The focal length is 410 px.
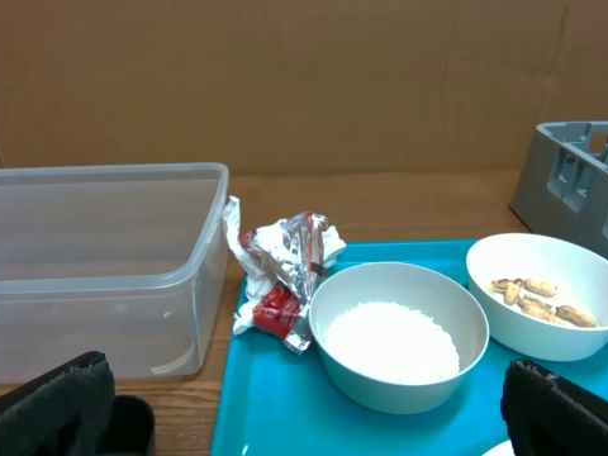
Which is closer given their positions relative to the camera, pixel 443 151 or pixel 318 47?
pixel 318 47

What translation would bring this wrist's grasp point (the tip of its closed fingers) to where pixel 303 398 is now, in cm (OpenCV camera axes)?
(-0.1, 8.2, 18.5)

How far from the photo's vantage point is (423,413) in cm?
26.6

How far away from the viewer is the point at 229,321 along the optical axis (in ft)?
1.15

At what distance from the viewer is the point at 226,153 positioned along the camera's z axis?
0.62 m

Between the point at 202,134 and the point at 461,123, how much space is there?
37.6cm

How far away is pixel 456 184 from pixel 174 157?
41.7cm

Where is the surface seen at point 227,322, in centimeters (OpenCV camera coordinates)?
(-6.5, 8.0, 35.0)

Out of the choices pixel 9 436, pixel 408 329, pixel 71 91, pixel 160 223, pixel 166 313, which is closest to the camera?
pixel 9 436

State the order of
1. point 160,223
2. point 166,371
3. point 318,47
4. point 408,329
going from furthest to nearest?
point 318,47, point 160,223, point 408,329, point 166,371

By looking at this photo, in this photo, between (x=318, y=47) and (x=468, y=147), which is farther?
(x=468, y=147)

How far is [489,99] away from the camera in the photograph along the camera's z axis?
0.57m

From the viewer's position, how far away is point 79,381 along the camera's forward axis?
0.08m

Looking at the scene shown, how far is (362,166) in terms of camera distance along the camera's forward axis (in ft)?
2.04

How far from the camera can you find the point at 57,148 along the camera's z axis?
2.060 ft

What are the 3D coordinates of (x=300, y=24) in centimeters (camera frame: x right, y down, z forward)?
(-0.4, -26.2, 52.8)

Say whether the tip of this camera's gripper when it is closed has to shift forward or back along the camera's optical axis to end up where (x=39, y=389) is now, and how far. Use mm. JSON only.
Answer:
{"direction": "back", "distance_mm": 23}

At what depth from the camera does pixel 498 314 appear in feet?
0.96

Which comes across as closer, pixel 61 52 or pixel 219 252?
pixel 219 252

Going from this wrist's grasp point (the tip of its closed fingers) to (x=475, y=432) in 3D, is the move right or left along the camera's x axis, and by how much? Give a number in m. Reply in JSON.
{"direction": "right", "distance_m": 0.107}

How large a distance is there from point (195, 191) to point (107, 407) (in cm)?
31.7

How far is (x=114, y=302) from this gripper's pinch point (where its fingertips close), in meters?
0.19

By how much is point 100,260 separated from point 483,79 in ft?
1.74

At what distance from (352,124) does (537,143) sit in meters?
0.24

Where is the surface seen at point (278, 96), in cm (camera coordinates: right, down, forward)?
(-3.6, -18.2, 57.4)

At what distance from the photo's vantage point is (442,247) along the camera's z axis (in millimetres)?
415

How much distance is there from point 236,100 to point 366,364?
0.42m
